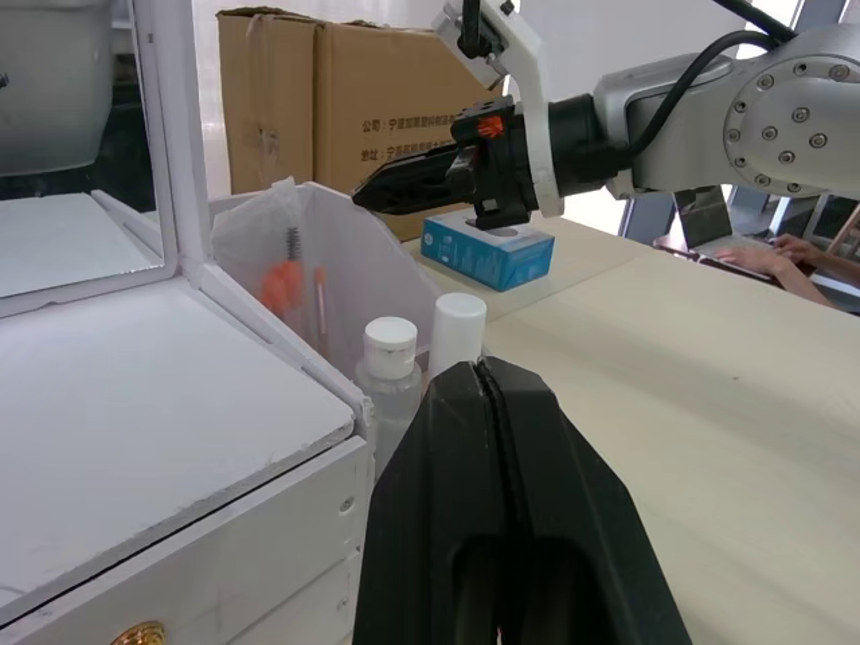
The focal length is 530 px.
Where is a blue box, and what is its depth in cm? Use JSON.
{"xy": [503, 258], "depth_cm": 52.9}
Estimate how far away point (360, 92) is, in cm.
50.3
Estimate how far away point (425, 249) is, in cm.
59.3
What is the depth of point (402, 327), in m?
0.242
